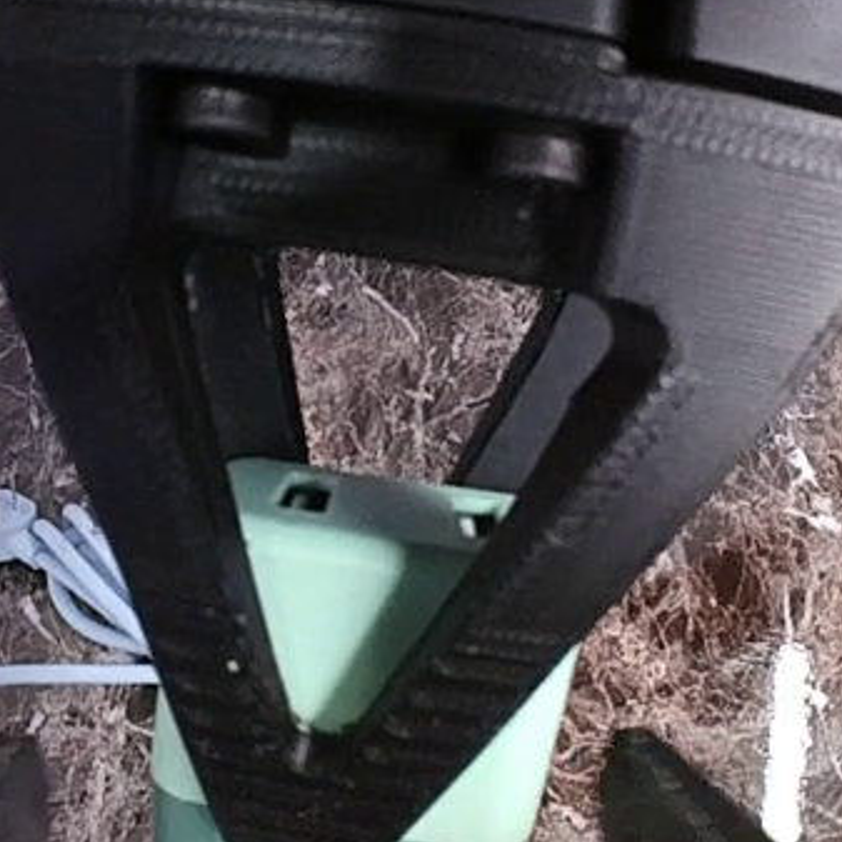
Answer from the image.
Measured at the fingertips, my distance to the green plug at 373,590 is 3.4 centimeters.
